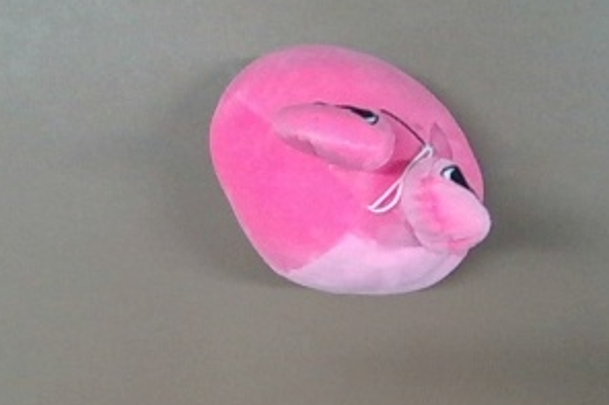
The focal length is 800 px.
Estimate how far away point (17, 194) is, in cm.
58.6
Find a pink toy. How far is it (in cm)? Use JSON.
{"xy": [346, 171], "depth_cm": 42.6}
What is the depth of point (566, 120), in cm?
54.1
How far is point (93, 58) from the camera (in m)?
0.555
